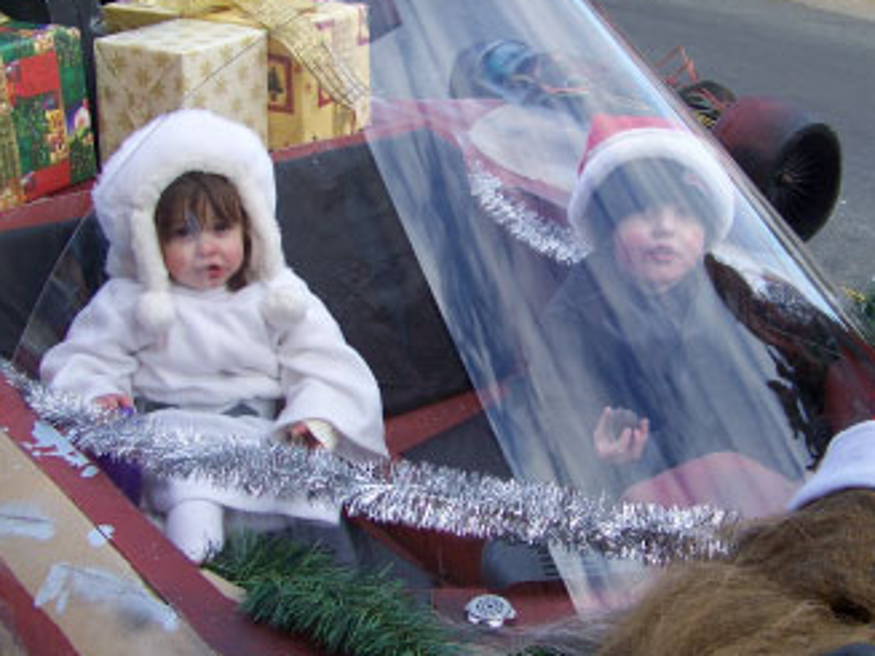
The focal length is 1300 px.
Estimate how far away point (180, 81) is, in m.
2.496
